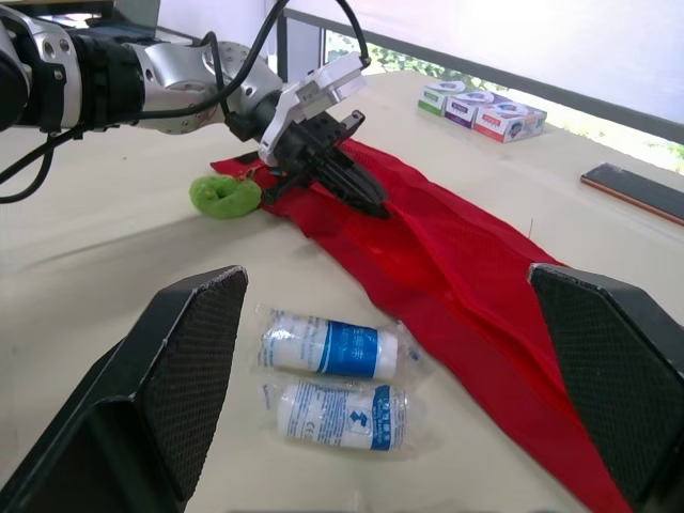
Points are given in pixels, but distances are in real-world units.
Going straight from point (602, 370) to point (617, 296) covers 1.4 centimeters.
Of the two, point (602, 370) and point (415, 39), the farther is point (415, 39).
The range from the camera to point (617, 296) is 7.2 centimeters.
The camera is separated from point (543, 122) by 60.4 centimeters.
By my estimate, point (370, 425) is 22.4 centimeters from the camera.
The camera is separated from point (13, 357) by 26.5 centimeters.
